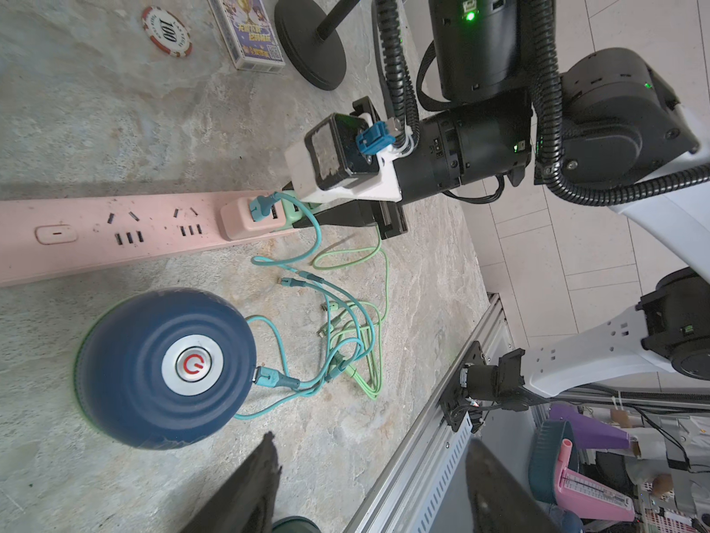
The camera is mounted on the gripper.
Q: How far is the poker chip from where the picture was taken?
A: The depth is 28 centimeters.
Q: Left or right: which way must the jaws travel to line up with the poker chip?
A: Should be left.
